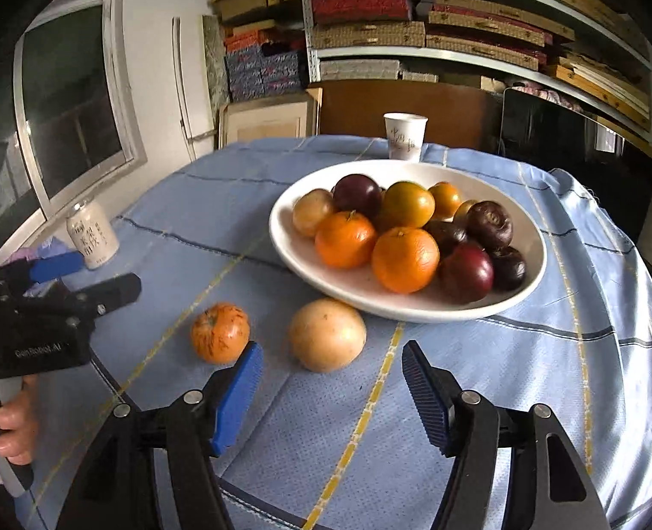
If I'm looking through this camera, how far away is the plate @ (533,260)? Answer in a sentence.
From the lens, the plate @ (533,260) is about 168 millimetres away.
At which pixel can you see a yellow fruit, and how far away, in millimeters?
(328,333), 140 millimetres
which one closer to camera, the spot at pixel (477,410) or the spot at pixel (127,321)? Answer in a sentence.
Of the spot at pixel (477,410) and the spot at pixel (127,321), the one in front from the camera's view is the spot at pixel (477,410).
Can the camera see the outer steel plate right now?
nope
